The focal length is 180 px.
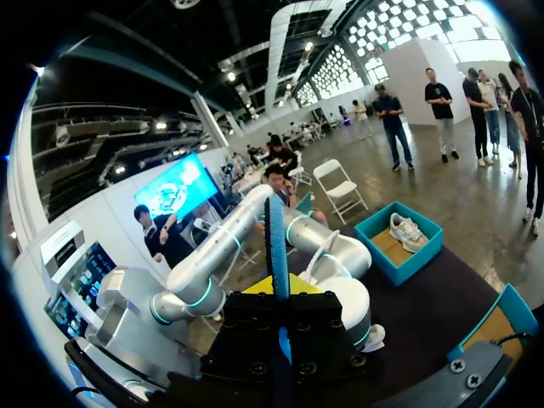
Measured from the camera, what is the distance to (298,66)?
5.77 m

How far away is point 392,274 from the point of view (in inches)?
24.18

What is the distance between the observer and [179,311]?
442 millimetres

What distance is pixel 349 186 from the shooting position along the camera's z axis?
7.682 ft

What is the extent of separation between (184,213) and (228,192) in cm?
261.8

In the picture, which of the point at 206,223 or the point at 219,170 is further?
the point at 219,170

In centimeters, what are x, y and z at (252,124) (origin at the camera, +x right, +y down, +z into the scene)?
(-131.8, -358.8, 694.0)

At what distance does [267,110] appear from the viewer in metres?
6.65

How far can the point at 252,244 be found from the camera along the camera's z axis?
3.29 m

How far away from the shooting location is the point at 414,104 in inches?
157.12

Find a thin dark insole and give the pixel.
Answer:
(276, 239)

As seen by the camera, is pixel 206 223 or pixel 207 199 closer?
pixel 207 199

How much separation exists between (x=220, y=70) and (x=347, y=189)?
5.56 metres

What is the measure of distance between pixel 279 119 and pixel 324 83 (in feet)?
9.14

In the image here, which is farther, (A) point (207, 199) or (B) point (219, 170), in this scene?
(B) point (219, 170)

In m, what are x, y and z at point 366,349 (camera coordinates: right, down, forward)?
(0.291, 0.494, 0.431)

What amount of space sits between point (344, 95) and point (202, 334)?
341.48 inches

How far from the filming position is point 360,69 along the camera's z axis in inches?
199.52
